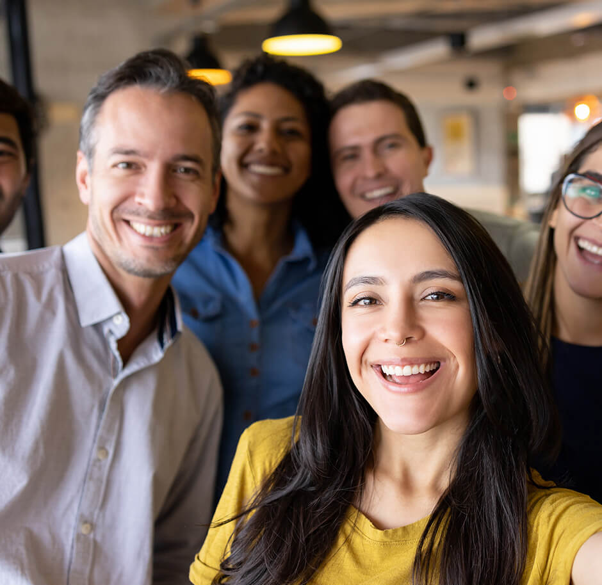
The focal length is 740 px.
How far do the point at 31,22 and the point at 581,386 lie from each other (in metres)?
6.57

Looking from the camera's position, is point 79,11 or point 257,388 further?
point 79,11

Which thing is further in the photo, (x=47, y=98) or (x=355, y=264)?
(x=47, y=98)

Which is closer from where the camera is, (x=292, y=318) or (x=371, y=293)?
(x=371, y=293)

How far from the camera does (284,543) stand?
140cm

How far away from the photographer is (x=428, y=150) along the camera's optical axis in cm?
252

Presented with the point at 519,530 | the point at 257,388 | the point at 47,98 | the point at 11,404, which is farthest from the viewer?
the point at 47,98

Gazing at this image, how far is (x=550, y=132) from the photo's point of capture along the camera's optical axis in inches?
424

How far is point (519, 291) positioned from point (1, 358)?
1122mm

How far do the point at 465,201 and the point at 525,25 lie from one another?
4.47 m

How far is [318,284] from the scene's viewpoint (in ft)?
7.47

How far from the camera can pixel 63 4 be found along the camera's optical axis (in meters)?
6.98

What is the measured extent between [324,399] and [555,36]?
974 cm

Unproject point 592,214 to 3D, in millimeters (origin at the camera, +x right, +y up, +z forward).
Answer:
(679, 181, 1718)

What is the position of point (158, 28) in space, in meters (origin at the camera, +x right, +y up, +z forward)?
(-1.48, 2.75, 7.67)

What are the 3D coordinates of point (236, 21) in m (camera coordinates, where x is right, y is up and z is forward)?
(-0.69, 2.89, 7.86)

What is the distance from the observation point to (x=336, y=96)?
94.4 inches

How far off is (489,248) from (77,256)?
3.34 ft

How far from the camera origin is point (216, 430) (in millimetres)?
2025

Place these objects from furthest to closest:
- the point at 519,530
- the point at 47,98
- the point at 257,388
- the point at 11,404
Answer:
the point at 47,98
the point at 257,388
the point at 11,404
the point at 519,530

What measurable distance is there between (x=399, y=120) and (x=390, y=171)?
0.17 metres

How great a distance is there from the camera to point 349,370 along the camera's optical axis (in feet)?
4.84

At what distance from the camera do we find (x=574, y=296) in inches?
71.7
